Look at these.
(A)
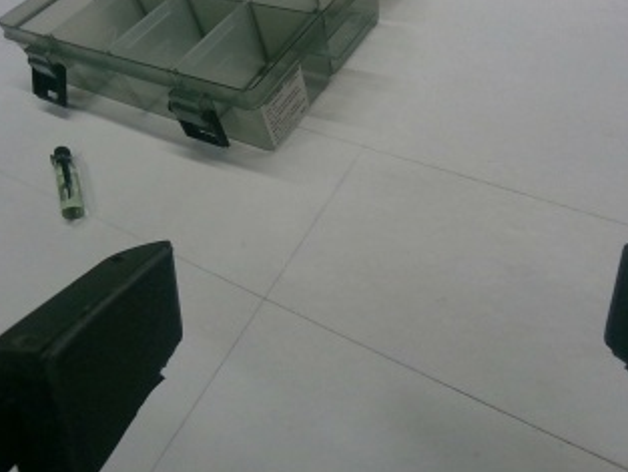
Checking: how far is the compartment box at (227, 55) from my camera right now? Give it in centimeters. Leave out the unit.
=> 24.1
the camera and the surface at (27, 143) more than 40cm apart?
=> nope
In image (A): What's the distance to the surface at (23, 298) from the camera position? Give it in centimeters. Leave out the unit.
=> 21.2
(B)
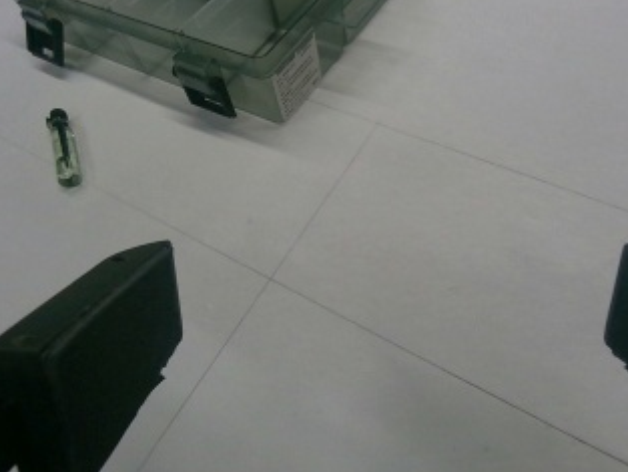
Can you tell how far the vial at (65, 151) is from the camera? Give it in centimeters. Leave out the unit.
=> 22.5
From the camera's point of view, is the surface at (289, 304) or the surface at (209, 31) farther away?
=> surface at (209, 31)
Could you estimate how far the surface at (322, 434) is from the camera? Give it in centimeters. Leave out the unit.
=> 14.8
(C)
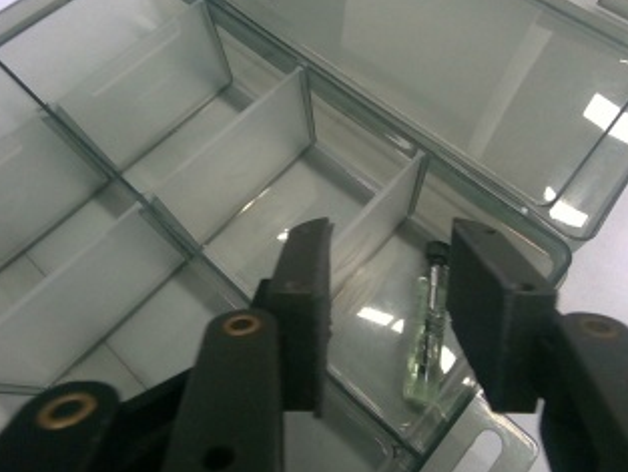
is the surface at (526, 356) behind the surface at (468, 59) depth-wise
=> nope
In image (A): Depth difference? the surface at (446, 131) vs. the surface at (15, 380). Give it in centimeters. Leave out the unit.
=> 15.8
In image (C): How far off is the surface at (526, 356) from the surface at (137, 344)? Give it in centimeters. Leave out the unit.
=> 12.3
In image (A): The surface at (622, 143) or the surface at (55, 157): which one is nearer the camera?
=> surface at (622, 143)
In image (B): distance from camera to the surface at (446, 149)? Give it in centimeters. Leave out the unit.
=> 19.7
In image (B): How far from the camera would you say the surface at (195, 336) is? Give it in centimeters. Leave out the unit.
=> 17.3
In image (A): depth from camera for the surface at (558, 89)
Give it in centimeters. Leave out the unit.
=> 21.9
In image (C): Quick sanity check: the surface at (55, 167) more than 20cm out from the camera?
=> nope
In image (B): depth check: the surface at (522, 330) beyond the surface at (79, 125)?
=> nope
